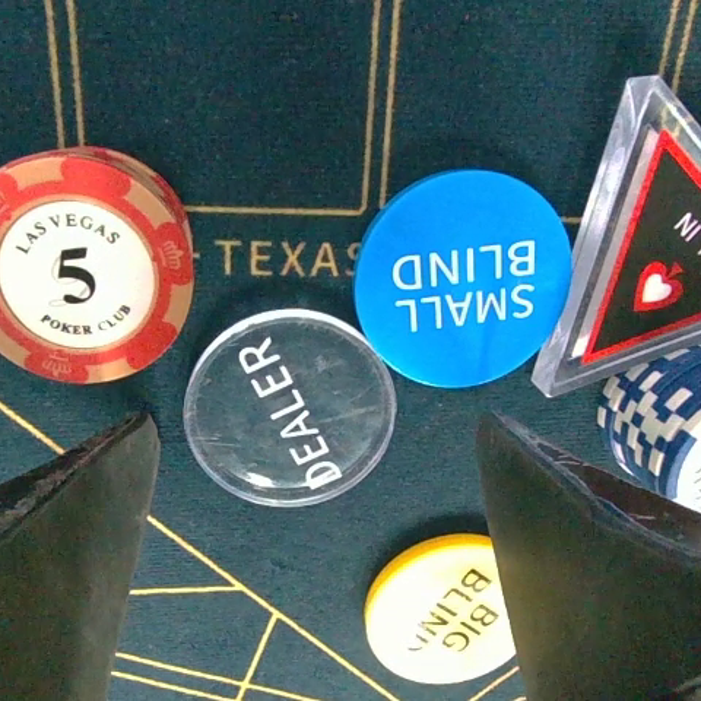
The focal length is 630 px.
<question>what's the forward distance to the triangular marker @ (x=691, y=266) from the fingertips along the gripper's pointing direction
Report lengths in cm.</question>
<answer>2.3 cm</answer>
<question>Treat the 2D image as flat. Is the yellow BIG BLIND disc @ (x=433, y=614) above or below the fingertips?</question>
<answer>Below</answer>
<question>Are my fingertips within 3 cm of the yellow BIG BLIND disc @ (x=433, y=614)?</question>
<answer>No</answer>
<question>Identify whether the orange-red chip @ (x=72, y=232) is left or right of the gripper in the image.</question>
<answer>Left</answer>
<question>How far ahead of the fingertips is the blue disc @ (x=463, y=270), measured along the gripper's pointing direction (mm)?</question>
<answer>21 mm</answer>
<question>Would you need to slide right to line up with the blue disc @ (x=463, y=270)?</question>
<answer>Yes</answer>
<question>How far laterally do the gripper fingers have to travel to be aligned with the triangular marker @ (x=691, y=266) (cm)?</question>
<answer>Right by 8.7 cm</answer>
